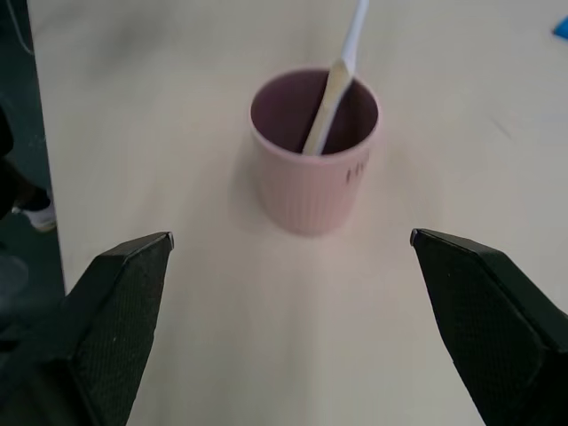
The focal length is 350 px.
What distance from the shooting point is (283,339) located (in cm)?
22.3

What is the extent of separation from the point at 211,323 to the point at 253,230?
7.1cm

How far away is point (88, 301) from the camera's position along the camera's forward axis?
6.4 centimetres

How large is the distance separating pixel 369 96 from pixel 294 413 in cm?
19.4

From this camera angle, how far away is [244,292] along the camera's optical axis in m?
0.238

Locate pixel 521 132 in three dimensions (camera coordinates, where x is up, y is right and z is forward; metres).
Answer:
(0.071, 0.214, 0.306)

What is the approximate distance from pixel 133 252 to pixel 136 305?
1.2 cm

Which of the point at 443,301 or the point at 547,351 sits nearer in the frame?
the point at 547,351

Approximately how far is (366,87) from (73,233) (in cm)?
23.6

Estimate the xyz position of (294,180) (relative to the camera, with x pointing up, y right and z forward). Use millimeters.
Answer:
(18, 9, 201)

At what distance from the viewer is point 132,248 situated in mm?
84

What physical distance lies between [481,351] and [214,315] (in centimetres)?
18.3

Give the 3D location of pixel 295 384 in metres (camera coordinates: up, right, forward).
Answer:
(-0.104, 0.010, 0.210)

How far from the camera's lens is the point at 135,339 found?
0.074 m

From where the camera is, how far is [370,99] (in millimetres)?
213

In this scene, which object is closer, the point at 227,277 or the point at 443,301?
the point at 443,301

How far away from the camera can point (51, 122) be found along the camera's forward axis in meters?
0.323

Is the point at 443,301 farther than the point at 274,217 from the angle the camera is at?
No

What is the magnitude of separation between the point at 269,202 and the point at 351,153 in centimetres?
7.5

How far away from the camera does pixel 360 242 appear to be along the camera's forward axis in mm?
251

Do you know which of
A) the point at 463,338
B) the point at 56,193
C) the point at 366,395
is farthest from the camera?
the point at 56,193

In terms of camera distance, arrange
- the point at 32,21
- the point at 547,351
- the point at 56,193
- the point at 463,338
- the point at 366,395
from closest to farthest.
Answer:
the point at 547,351 < the point at 463,338 < the point at 366,395 < the point at 56,193 < the point at 32,21

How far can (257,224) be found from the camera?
0.259 meters
